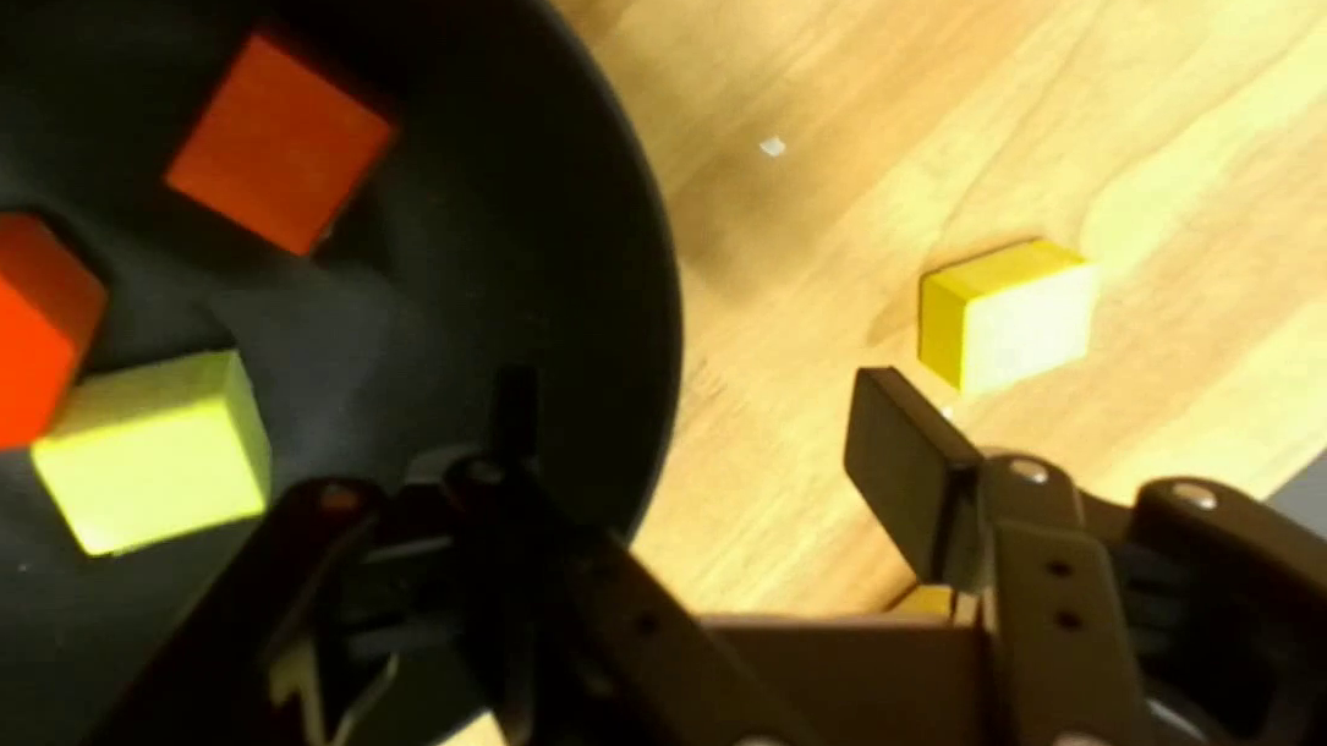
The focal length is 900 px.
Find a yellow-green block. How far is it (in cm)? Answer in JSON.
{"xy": [155, 453], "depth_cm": 16.4}
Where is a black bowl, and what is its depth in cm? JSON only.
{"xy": [3, 40], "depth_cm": 15.5}
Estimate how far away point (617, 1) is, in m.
0.183
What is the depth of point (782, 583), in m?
0.277
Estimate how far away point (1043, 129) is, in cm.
22.6
